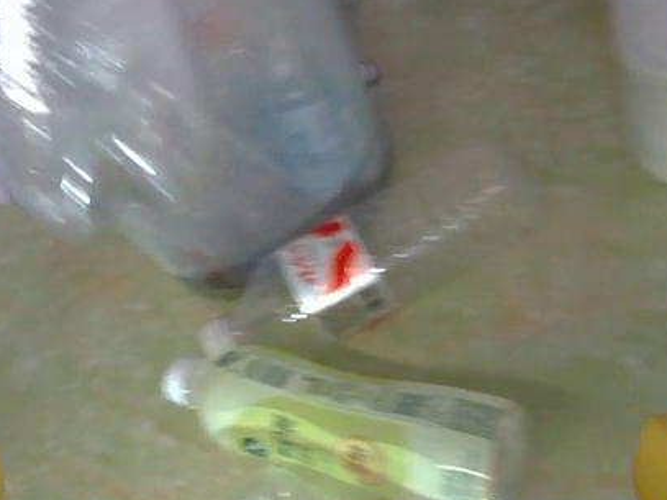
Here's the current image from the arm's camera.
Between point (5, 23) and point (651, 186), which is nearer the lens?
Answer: point (5, 23)
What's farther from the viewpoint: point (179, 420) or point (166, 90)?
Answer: point (179, 420)
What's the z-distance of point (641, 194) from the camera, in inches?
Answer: 16.3
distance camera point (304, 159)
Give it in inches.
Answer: 15.6
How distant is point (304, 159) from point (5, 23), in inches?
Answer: 7.5
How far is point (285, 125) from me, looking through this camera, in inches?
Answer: 14.6
